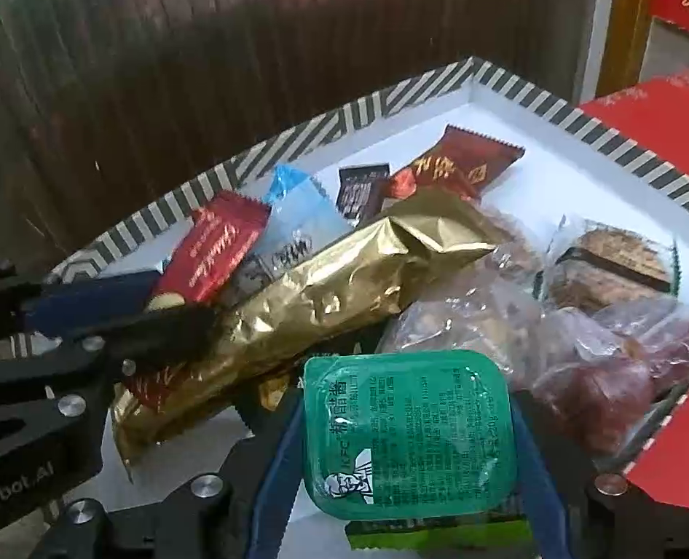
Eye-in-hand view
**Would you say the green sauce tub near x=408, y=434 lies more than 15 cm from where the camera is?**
no

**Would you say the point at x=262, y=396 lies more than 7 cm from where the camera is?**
yes

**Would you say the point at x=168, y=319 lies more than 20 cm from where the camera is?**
no

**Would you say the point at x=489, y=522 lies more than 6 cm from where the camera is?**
yes

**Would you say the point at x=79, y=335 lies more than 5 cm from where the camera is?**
yes

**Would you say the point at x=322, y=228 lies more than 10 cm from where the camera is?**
yes

